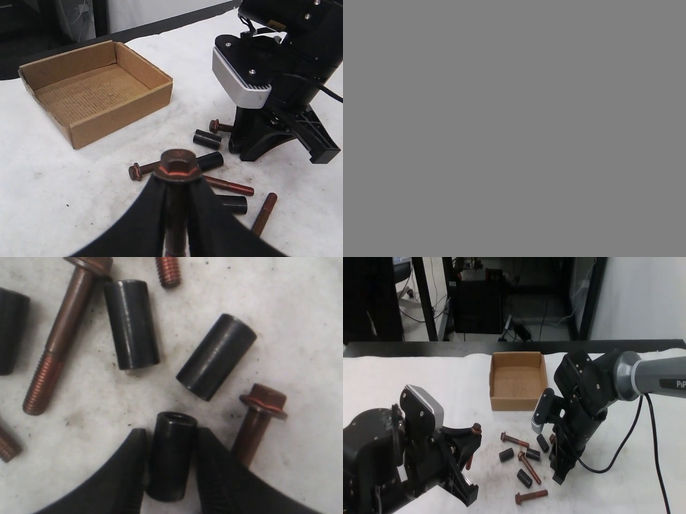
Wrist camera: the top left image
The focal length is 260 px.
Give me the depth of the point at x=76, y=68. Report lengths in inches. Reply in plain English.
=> The estimated depth of the point at x=76, y=68 from the camera is 16.8 in.
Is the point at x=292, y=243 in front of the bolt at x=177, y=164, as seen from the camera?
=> nope
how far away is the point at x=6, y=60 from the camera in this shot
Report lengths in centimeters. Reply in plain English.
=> Along the camera's viewing axis, the point at x=6, y=60 is 45.3 cm out.
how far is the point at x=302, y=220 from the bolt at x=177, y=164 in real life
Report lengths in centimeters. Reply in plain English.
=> Taking depth into account, the bolt at x=177, y=164 and the point at x=302, y=220 are 22.9 cm apart.
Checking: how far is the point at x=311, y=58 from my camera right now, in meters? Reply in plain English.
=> Looking through the camera, the point at x=311, y=58 is about 0.236 m away.
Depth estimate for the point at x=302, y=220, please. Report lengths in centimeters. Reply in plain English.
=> The distance between the lens and the point at x=302, y=220 is 27.1 cm.
